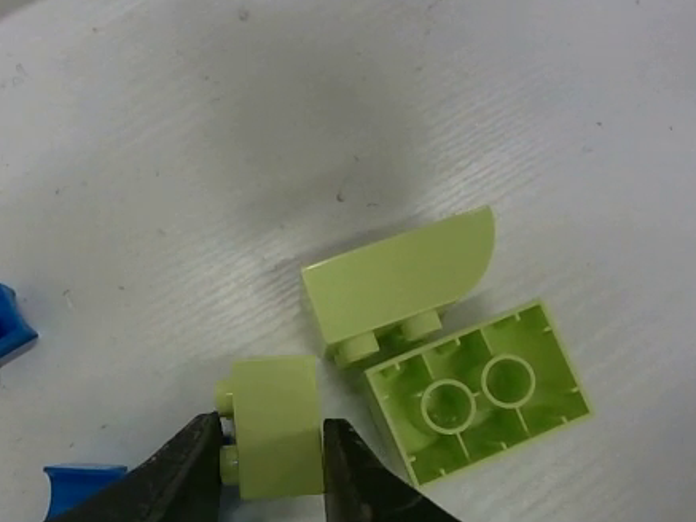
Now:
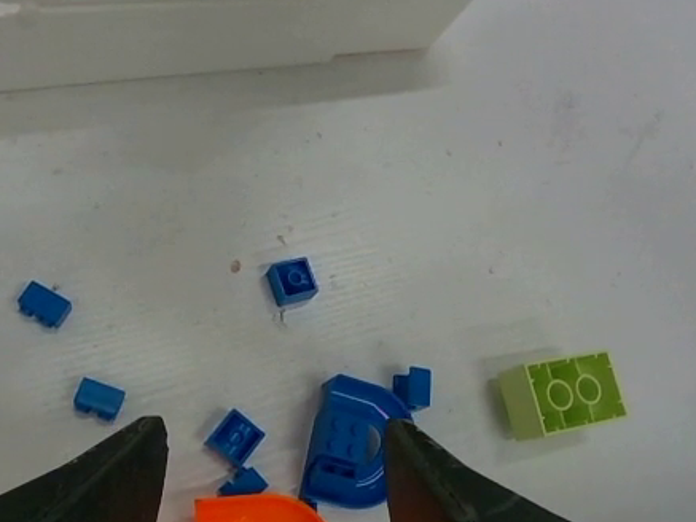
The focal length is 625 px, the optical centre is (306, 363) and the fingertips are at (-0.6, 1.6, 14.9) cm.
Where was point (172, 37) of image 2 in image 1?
out of view
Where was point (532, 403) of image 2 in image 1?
[390, 437]
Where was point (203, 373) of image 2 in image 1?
out of view
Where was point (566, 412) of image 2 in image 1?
[465, 435]
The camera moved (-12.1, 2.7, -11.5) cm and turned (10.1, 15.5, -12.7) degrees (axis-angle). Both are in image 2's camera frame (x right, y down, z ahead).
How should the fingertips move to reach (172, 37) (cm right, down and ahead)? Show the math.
Match in image 1: out of view, so can't triangulate
Depth ~ 24.1 cm
Right of the camera = (x - centre x) * depth / focal length = (172 - 306) * 24.1 / 625 = -5.2 cm
Down from the camera = (y - centre y) * depth / focal length = (37 - 363) * 24.1 / 625 = -12.6 cm
Offset = (right, down, depth) - fingertips = (-5.2, -12.6, 24.1) - (-0.6, 1.6, 14.9) = (-4.6, -14.2, 9.2) cm
Between the fingers? no
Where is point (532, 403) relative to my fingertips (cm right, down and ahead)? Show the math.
Match in image 1: (390, 437)
Lens distortion: small
With the camera's turn undone = (390, 437) rotated by (-10.1, -15.5, 12.7) degrees = (189, 551)
Shift in x = 189 - 532 = -343 px
Pixels from centre = 189 - 306 = -117 px
Depth = (focal length * move right - pixels from centre * move ahead) / shift = (625 * (-12.1) - (-117) * (-11.5)) / (-343) = (-7562.5 - 1345.5) / (-343) = -8908 / (-343) = 26.0 cm
Right of the camera = (x - centre x) * depth / focal length = (532 - 306) * 26.0 / 625 = 9.4 cm
Down from the camera = (y - centre y) * depth / focal length = (403 - 363) * 26.0 / 625 = 1.7 cm
Offset = (right, down, depth) - fingertips = (9.4, 1.7, 26.0) - (-0.6, 1.6, 14.9) = (10.0, 0.1, 11.1) cm
Between the fingers? no
